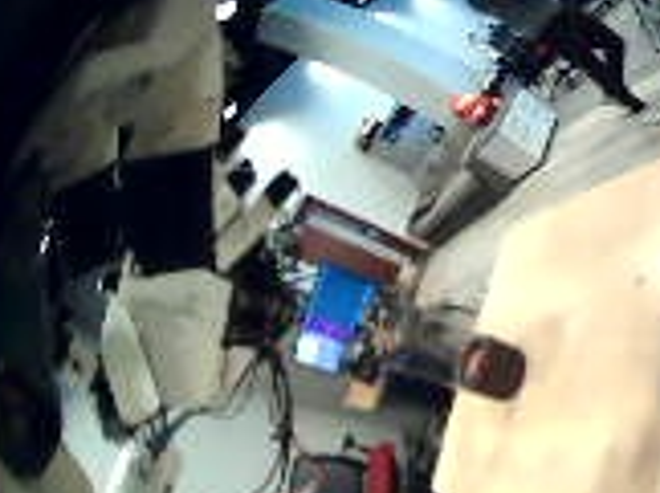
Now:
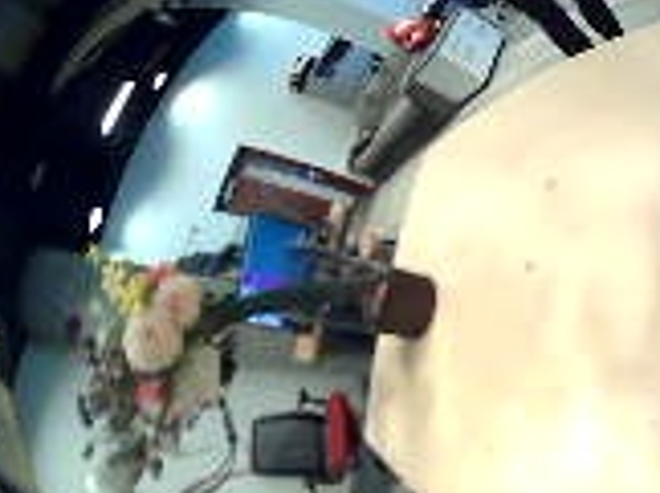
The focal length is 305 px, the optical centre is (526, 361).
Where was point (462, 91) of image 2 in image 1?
[519, 168]
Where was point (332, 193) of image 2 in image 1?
[388, 252]
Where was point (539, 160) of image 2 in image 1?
[623, 256]
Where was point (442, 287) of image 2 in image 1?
[528, 358]
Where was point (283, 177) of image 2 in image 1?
[343, 231]
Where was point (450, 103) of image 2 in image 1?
[507, 179]
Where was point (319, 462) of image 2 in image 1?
out of view
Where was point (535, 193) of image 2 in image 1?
[621, 285]
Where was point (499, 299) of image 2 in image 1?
[589, 371]
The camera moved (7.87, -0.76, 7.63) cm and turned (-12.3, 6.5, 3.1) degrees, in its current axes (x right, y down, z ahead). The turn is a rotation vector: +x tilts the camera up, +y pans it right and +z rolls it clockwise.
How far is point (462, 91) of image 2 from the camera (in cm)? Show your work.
Same point in image 1: (519, 168)
Lens distortion: too large to triangulate
Estimated depth ≈ 208.2 cm
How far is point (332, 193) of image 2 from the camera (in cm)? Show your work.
Same point in image 1: (388, 252)
Lens distortion: too large to triangulate
Estimated depth ≈ 322.0 cm
